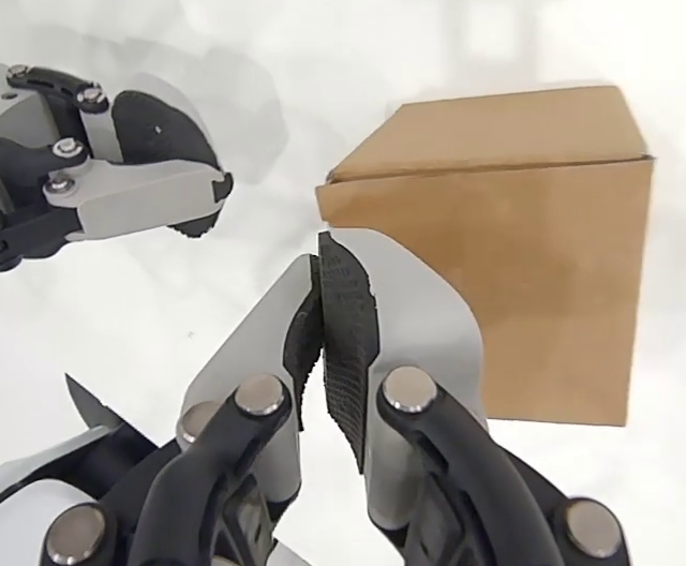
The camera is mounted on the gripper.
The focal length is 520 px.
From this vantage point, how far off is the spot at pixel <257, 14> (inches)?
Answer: About 8.3 in.
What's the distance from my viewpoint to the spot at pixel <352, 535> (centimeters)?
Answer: About 37.6 cm.
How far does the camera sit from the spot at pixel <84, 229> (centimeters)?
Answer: About 17.1 cm.
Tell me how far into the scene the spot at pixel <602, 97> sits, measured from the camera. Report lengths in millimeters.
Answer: About 164 mm.
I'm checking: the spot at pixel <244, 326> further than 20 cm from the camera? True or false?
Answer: False.
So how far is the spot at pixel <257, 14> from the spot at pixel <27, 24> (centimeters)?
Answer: About 13.1 cm.
